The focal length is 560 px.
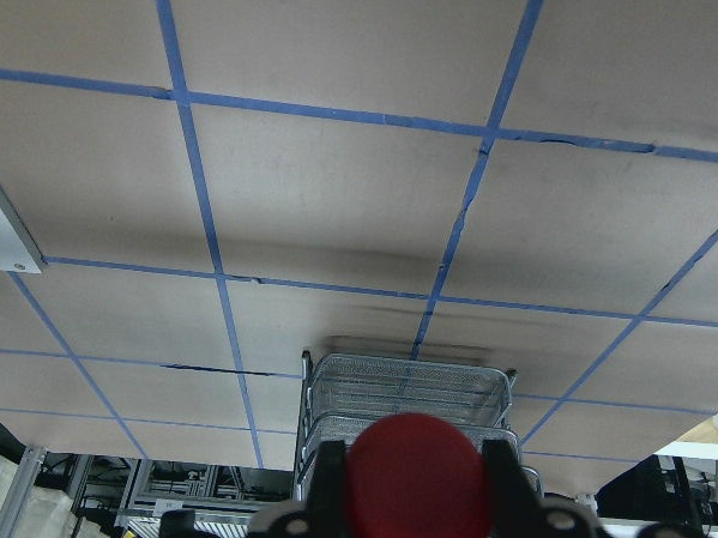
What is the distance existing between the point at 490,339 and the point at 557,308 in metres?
0.100

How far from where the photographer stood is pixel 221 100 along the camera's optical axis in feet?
1.399

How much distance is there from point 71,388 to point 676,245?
34.35 inches

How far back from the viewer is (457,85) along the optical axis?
15.86 inches

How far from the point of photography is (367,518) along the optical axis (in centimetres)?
12.7

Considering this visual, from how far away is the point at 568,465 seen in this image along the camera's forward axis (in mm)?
1054

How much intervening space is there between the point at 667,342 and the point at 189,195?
0.573 m

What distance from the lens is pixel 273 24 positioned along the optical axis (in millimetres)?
375

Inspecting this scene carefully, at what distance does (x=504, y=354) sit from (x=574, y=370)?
0.108 metres

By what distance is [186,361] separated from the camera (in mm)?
789

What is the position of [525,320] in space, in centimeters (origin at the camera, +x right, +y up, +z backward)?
(19.6, -6.1, -65.0)

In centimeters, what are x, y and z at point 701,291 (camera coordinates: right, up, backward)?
(36.4, -2.4, -58.3)

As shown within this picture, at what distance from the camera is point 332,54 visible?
38.9 cm

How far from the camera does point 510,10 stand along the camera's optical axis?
0.355 m

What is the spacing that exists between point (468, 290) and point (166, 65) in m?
0.371

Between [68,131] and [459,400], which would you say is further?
[459,400]

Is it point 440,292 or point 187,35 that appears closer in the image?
point 187,35

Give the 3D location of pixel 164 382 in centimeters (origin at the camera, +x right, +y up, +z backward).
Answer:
(-29.7, -17.4, -85.4)

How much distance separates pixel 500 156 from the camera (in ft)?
1.485

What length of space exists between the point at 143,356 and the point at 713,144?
2.350ft

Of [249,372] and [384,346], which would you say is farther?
[249,372]

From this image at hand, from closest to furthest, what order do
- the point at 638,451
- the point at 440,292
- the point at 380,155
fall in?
the point at 380,155, the point at 440,292, the point at 638,451

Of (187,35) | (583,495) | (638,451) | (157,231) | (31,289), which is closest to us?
(187,35)
